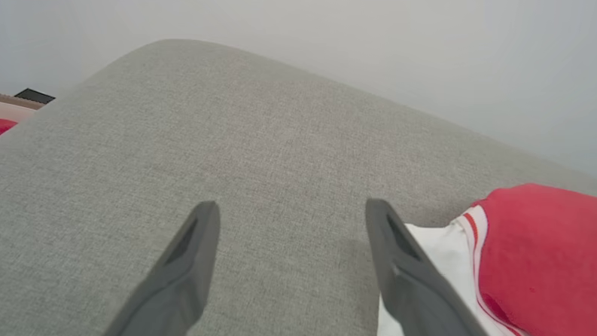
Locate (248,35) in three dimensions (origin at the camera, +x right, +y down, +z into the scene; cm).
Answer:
(-8.7, -22.8, 62.0)

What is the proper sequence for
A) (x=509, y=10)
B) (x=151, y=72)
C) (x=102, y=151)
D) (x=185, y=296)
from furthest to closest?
(x=509, y=10) > (x=151, y=72) > (x=102, y=151) > (x=185, y=296)

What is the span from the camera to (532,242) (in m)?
0.208

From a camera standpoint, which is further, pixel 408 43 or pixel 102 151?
pixel 408 43

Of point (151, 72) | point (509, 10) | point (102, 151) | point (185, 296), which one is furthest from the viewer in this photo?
point (509, 10)

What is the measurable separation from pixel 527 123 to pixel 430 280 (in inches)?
26.59

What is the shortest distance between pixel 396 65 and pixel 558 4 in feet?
0.796

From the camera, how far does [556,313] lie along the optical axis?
0.658 feet

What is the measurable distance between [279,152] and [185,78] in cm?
14.3

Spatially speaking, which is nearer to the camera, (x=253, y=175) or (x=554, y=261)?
(x=554, y=261)

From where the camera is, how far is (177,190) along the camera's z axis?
0.844 ft

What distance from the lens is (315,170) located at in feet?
0.974

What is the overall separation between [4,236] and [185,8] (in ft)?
1.660

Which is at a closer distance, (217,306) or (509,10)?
(217,306)

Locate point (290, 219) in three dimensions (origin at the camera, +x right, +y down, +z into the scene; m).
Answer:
(-0.005, 0.035, 0.256)

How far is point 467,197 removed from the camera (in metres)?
0.307

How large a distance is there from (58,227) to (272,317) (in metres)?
0.141

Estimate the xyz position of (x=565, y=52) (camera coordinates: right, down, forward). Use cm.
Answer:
(41.1, -17.8, 54.8)

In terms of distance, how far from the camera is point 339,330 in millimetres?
212

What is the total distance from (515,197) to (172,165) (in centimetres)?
23.1

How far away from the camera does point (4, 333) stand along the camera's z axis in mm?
178

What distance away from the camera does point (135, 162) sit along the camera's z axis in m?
0.270

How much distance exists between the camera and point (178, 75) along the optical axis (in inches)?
14.74
